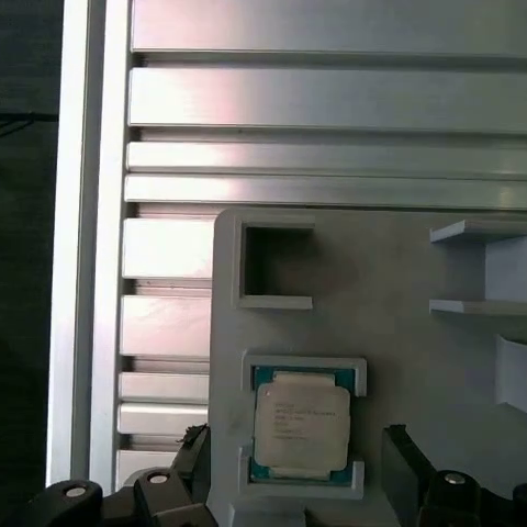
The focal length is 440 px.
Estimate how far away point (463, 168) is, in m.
0.223
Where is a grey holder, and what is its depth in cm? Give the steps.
Position in the image: (504, 249)
Opposite edges: (486, 314), (487, 220)
Size in the image = sqrt((487 - 486)**2 + (314 - 220)**2) = 94 px
Physical size ~ 3.8 cm
Distance = focal length * physical size / size in the image = 440 * 3.8 / 94 = 17.8 cm
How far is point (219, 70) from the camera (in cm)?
22.7
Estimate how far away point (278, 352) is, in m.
0.215
